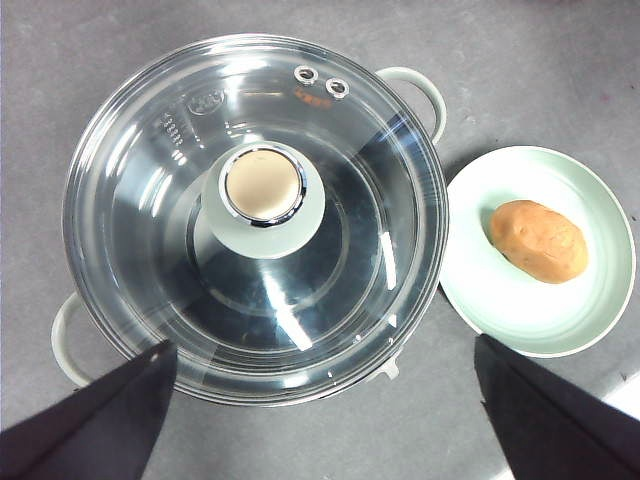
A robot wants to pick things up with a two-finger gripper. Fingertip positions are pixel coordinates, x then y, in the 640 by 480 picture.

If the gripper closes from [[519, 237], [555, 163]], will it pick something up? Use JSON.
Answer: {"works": false, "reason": "finger_hits_object"}

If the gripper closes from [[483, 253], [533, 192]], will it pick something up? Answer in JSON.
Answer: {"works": true}

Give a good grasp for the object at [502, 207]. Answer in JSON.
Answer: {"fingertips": [[516, 282], [549, 202]]}

